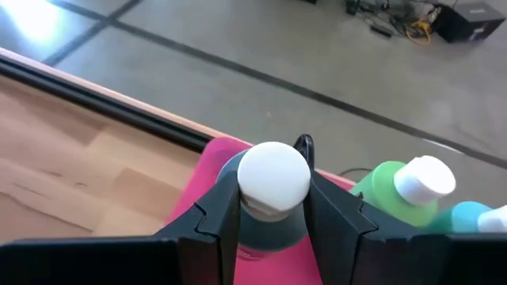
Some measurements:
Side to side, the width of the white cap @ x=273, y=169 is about 1.0 inches.
